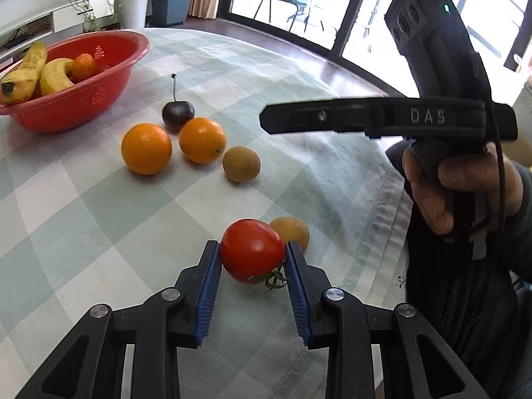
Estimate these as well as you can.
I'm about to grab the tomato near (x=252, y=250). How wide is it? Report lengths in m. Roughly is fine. 0.03
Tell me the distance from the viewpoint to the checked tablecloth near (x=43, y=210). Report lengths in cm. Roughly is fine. 14
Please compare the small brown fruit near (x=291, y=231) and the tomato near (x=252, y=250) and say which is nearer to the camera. tomato
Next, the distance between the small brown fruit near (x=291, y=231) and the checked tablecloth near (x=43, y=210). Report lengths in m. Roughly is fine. 0.18
